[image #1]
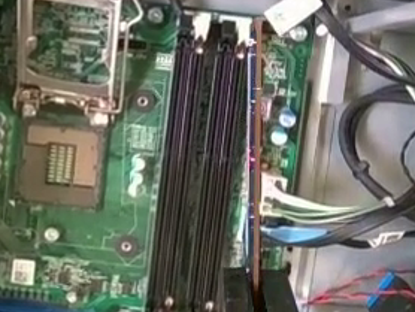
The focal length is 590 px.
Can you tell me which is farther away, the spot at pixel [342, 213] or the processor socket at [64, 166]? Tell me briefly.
The processor socket at [64, 166], I'd say.
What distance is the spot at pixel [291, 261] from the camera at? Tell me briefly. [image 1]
Estimated at 12.7 inches.
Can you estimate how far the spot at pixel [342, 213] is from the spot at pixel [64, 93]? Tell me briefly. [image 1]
Roughly 5.6 inches.
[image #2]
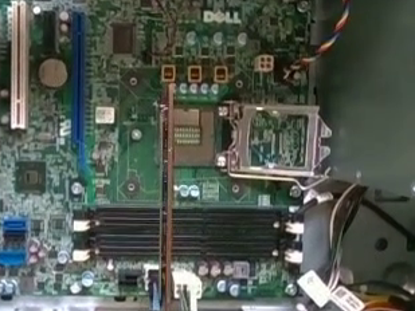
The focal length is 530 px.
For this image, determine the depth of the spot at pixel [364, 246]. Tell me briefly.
About 16.5 inches.
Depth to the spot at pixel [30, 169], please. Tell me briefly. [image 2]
14.3 inches or so.
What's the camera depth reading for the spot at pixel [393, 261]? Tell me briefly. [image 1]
Maybe 13.1 inches.
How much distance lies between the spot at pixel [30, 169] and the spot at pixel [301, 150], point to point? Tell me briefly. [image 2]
Looks like 7.6 inches.
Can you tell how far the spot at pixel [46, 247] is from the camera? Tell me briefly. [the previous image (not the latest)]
Somewhere near 12.1 inches.
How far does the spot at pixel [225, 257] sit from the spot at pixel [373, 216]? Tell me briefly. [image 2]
Around 4.7 inches, point to point.
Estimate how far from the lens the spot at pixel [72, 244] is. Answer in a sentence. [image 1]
The camera is 12.1 inches from the spot at pixel [72, 244].
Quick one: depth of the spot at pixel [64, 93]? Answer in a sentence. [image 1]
It's roughly 11.4 inches from the lens.
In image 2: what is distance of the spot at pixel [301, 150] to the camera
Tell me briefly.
Looks like 15.5 inches.
